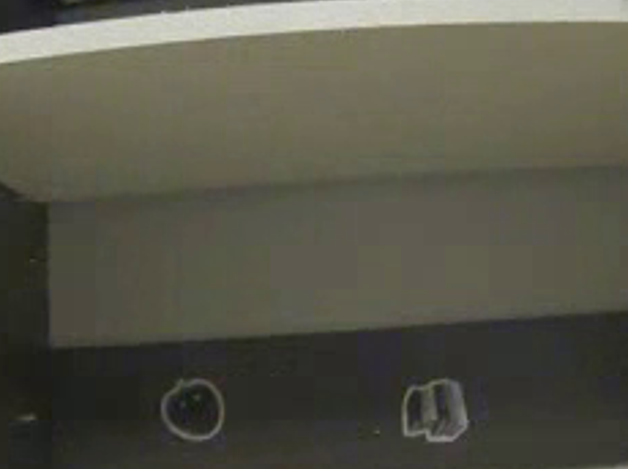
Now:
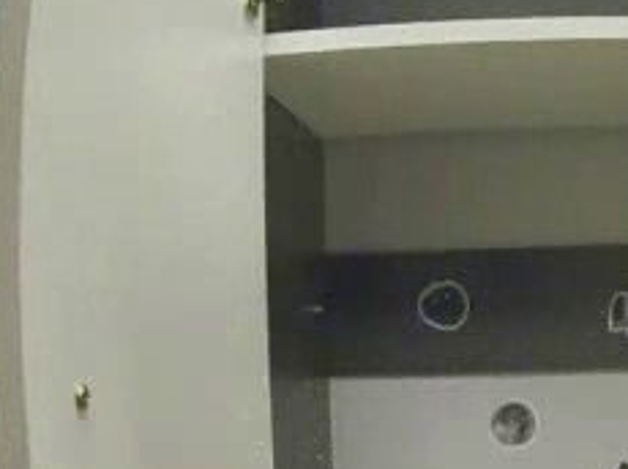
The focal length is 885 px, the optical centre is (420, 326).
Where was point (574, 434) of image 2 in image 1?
out of view
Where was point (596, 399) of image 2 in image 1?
out of view
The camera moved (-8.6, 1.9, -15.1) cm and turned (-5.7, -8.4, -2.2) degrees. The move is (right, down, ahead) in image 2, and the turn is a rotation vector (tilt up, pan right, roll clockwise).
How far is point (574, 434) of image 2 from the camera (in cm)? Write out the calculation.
Same point in image 1: out of view, so can't triangulate
Depth by eye ≈ 73.1 cm
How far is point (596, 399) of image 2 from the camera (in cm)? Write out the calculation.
Same point in image 1: out of view, so can't triangulate
Depth by eye ≈ 72.8 cm
